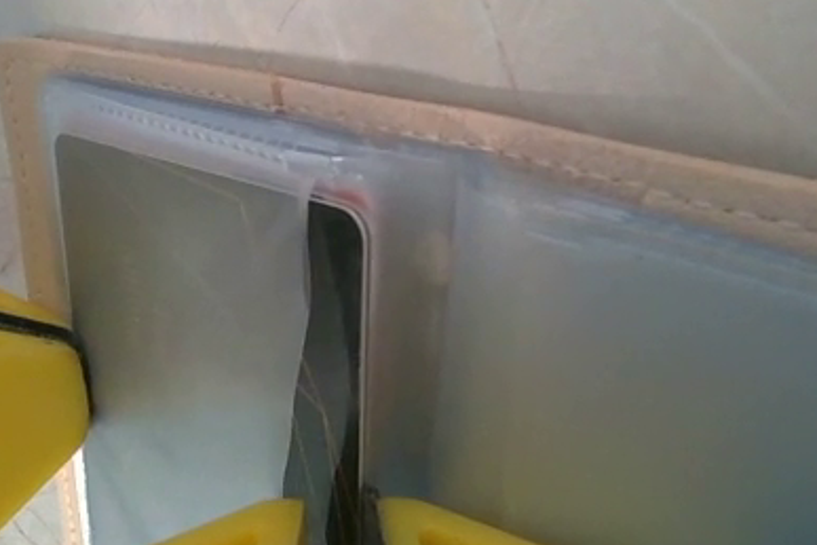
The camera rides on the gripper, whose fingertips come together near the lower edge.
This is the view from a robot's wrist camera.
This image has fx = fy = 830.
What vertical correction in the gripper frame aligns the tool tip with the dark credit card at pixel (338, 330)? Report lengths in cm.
up by 2.1
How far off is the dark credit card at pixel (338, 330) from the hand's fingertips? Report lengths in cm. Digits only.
2.4
